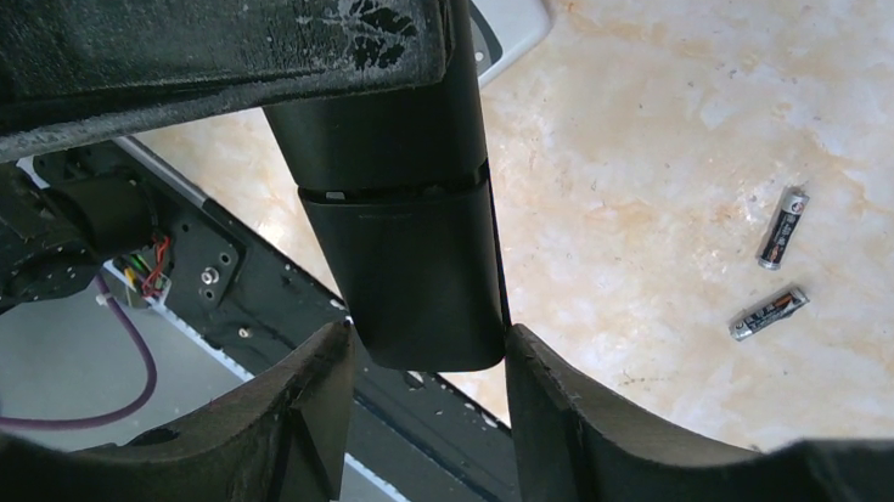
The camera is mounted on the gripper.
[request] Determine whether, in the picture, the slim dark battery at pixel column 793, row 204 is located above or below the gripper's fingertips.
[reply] In the picture, the slim dark battery at pixel column 793, row 204 is above the gripper's fingertips.
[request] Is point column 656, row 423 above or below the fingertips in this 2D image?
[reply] Point column 656, row 423 appears below the fingertips in the 2D image.
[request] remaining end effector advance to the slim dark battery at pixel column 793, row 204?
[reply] 11.3 cm ahead.
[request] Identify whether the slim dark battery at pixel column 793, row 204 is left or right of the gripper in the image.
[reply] Right!
